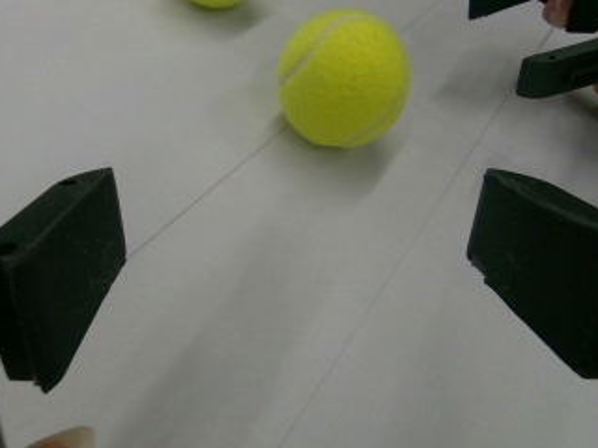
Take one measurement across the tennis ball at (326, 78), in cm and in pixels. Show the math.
Physical size ≈ 6.1 cm
Edge pixels: (279, 78), (408, 78)
Size in the image = 408 - 279 = 129 px
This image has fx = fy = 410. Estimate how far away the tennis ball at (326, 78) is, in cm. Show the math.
Depth = focal length × physical size / size in the image = 410 × 6.1 / 129 = 19.4 cm
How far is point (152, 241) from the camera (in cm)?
17.3
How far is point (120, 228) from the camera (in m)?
0.10
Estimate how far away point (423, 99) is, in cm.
27.2
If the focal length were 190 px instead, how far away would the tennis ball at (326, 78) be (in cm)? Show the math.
Depth = focal length × physical size / size in the image = 190 × 6.1 / 129 = 9.0 cm
